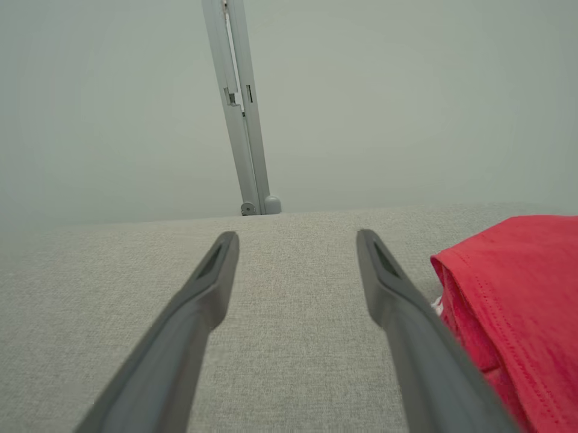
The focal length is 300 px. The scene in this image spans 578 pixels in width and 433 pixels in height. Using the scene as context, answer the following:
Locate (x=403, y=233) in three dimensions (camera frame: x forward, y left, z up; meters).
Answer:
(0.350, -0.133, -0.020)

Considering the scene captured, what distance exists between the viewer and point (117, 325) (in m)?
0.26

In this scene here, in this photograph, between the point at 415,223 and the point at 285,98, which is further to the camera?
the point at 285,98

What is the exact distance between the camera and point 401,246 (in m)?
0.33

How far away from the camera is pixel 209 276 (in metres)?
0.09

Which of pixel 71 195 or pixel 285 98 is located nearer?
pixel 285 98

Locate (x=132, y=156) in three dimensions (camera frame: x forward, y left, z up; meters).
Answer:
(0.701, 0.373, 0.142)

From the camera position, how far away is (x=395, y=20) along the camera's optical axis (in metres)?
0.55

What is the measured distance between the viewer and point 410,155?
672 millimetres

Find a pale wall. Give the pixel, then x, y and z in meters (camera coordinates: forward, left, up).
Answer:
[443, 90], at (0.601, -0.313, 0.256)

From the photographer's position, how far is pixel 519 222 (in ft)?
0.72

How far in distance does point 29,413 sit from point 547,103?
89.8 centimetres

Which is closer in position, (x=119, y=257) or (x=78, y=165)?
(x=119, y=257)

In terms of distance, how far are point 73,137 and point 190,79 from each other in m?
0.33

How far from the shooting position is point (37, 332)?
10.11 inches

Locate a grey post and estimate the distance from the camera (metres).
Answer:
(241, 120), 0.654 metres

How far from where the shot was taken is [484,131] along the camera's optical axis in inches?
25.02

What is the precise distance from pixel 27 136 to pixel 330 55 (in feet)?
2.37

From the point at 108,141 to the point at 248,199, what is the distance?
0.35 metres
